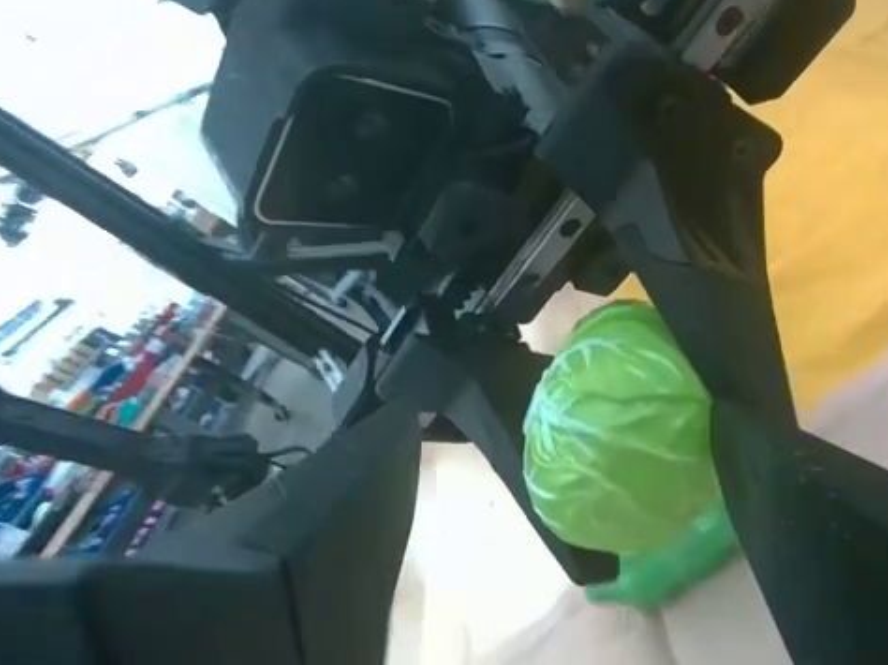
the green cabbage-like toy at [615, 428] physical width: 0.037 m
